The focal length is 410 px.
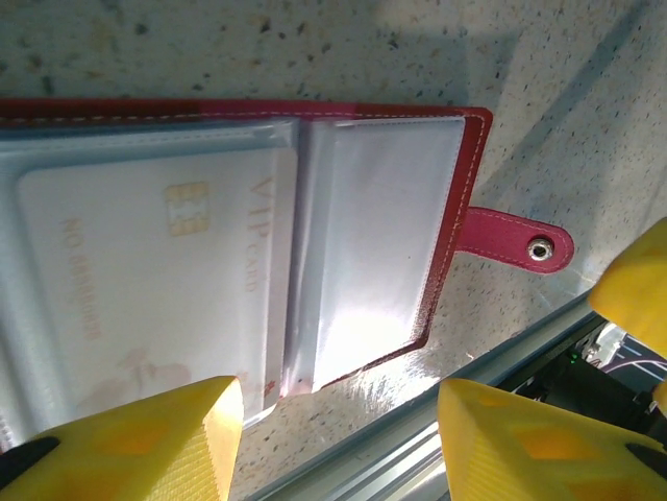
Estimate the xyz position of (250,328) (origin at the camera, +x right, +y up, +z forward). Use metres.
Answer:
(-0.022, -0.021, 0.109)

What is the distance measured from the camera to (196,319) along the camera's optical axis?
0.10 meters

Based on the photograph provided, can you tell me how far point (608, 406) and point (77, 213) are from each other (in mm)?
400

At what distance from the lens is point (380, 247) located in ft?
0.44

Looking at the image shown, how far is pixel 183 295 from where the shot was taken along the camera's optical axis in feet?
0.30

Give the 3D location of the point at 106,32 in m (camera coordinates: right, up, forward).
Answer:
(-0.041, 0.039, 0.072)

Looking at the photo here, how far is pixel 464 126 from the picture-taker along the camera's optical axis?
13.3cm

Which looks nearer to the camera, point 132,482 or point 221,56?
point 132,482

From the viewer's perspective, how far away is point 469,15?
0.12 meters

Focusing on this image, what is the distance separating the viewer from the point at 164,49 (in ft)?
0.26

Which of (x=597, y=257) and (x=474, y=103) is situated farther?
(x=597, y=257)

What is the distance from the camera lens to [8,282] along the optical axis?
0.07 m

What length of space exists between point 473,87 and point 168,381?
0.13 meters

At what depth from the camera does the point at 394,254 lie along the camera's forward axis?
141 millimetres

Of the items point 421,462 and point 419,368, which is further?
point 421,462

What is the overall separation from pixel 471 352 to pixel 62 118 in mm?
241

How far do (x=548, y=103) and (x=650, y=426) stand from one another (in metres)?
0.28
